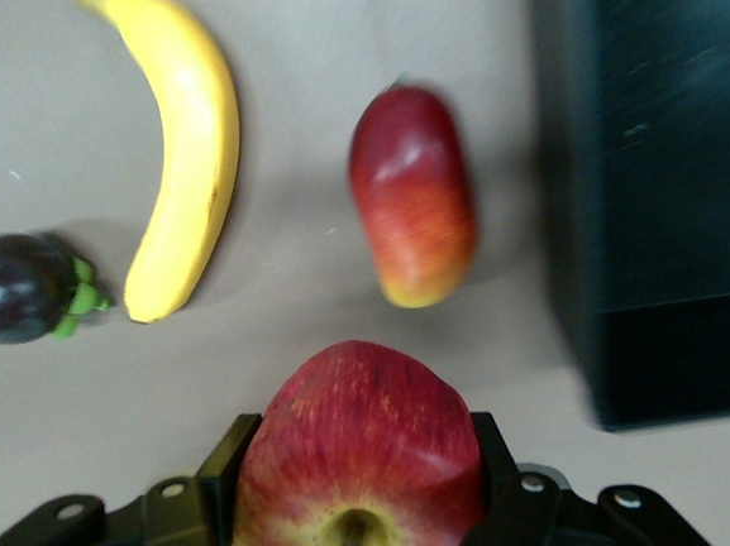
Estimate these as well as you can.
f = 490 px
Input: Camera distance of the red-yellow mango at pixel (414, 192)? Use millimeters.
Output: roughly 240 mm
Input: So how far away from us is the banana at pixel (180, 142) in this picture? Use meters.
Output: roughly 0.251 m
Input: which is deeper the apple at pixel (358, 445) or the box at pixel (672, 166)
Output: the box
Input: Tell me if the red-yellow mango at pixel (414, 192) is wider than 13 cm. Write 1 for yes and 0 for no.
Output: 0
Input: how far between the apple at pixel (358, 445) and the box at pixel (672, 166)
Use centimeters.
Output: roughly 25.9 cm
